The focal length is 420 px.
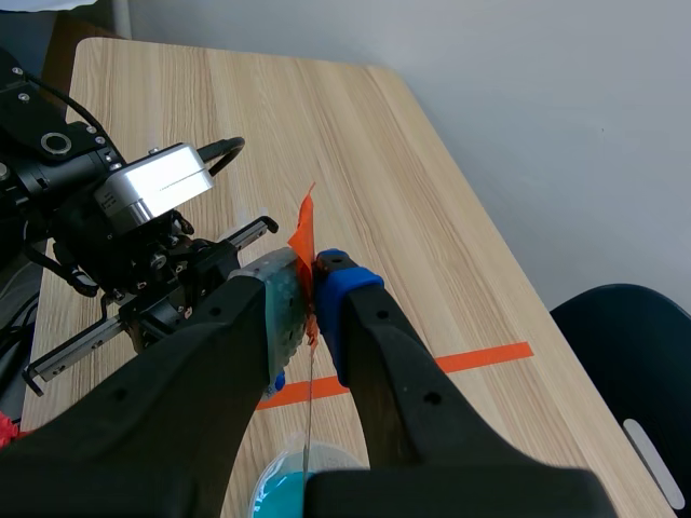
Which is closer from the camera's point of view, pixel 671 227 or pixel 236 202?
pixel 236 202

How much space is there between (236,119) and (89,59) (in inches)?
10.06

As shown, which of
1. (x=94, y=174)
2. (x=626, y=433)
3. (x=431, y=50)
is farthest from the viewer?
(x=431, y=50)

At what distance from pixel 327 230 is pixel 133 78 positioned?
41.3cm

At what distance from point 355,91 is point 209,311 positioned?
79.6cm

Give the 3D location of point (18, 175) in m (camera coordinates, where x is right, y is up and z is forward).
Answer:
(-0.187, 0.046, 0.234)

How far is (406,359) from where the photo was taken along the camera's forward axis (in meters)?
0.076

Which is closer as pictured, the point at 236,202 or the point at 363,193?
the point at 236,202

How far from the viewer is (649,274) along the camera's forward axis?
3.339ft

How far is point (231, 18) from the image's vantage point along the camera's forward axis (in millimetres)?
951

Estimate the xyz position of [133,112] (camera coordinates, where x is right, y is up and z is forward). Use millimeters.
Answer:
(-323, 213, 619)

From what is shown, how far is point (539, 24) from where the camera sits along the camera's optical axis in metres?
0.755

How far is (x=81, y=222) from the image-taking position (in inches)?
9.14

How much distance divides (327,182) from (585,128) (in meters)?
0.570

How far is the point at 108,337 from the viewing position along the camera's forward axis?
0.236 m

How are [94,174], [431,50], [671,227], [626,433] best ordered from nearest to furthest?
[94,174] → [626,433] → [431,50] → [671,227]

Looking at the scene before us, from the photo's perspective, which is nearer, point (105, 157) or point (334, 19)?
point (105, 157)

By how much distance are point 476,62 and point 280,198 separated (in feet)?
1.725

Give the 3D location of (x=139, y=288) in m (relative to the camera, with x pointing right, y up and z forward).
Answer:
(-0.124, -0.019, 0.245)

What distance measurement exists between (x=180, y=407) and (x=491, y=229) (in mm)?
644

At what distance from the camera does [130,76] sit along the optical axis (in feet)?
2.191

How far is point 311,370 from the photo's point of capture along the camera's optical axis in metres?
0.430

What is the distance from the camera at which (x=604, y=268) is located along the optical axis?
1.055 metres
